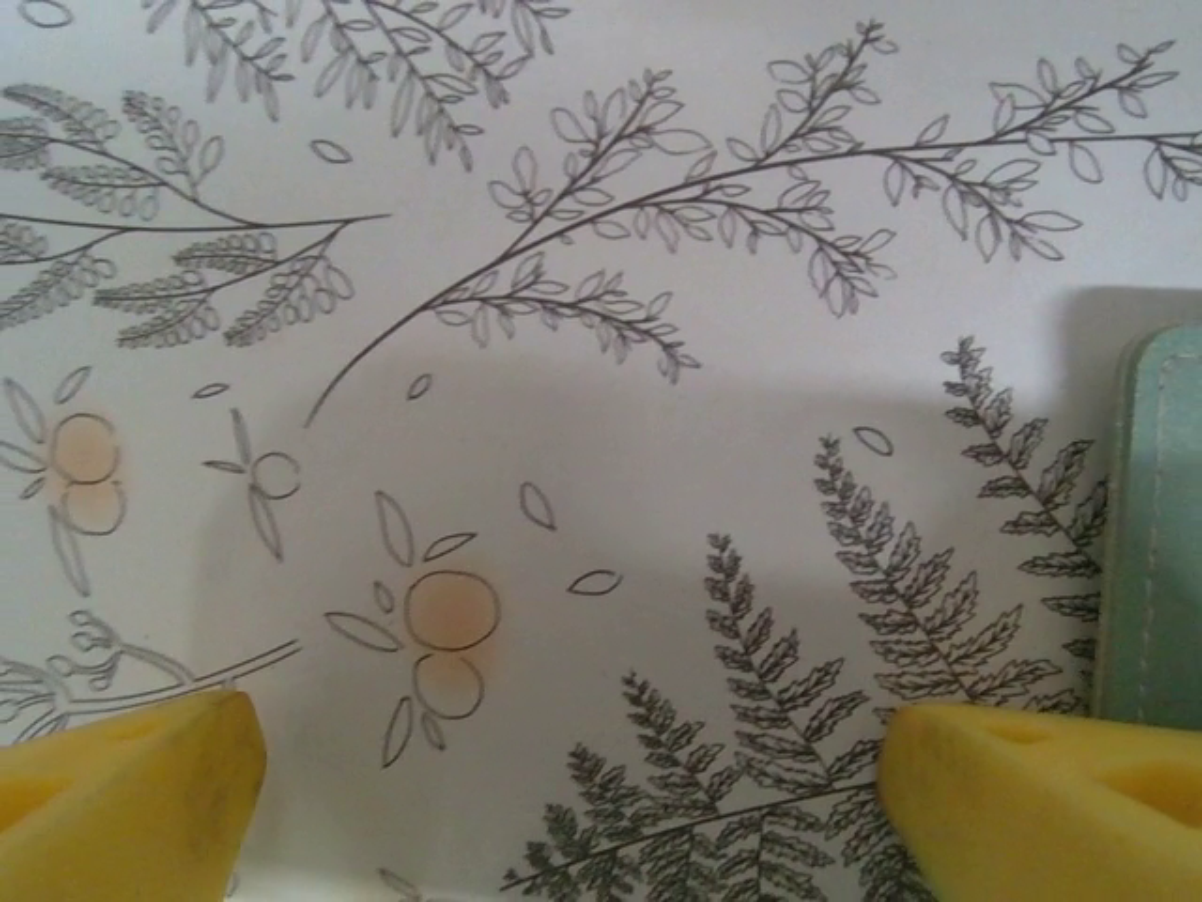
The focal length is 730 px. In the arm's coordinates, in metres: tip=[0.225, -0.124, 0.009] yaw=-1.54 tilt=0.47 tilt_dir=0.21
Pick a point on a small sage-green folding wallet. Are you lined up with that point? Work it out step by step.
Small sage-green folding wallet: at (1150, 634)
Going straight down, the gripper lands at: (621, 719)
Error right in the image ≈ 0.061 m
Error up in the image ≈ 0.012 m
Image right, in the arm's axes = (cos(yaw), sin(yaw)) = (cos(-1.54), sin(-1.54)) = (0.031, -1.000)
Image up, in the arm's axes = (-sin(yaw), cos(yaw)) = (1.000, 0.031)
Move = error right * image right + error up * image up = 0.061 * (0.031, -1.000) + 0.012 * (1.000, 0.031) = (0.014, -0.061) m
Target = tip + move = (0.225, -0.124) + (0.014, -0.061) = (0.239, -0.185) m
Distance to move = sqrt(0.014^2 + (-0.061)^2) = 0.063 m
Lined up (within 0.02 m)? 0.063 >= 0.02, so no
